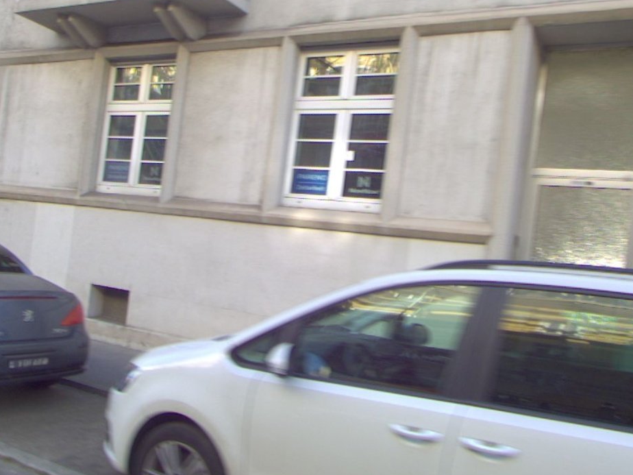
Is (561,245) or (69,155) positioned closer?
(561,245)

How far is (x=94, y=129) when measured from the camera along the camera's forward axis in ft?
32.0

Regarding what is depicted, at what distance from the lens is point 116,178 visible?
9.76 meters

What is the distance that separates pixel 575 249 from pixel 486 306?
4.44 m

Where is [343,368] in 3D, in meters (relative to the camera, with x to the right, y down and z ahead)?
(0.14, 0.69, 3.65)

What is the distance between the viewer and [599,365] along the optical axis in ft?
9.18

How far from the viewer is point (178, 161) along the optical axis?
8962 mm

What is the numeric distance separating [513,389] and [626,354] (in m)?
0.48

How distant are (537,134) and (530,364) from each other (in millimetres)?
4913

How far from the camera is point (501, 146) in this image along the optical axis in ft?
22.7

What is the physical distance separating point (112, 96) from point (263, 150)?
9.63 ft

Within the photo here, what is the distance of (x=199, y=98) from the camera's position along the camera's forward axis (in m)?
8.94

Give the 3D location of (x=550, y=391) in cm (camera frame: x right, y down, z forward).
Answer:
(98, 62, 287)

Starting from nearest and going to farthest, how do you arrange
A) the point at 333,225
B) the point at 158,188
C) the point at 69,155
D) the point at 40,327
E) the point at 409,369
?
the point at 409,369
the point at 40,327
the point at 333,225
the point at 158,188
the point at 69,155

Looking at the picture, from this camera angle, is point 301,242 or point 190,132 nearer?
point 301,242

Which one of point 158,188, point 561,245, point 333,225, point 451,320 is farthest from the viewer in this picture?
point 158,188

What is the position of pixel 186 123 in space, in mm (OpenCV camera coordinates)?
(-1732, -1458, 9005)

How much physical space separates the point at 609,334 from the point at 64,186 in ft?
28.8

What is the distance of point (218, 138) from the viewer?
28.6 ft

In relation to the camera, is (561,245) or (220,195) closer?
(561,245)

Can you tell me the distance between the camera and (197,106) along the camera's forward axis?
29.2 ft

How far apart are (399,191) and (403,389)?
3.05m

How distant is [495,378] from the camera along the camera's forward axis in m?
2.94
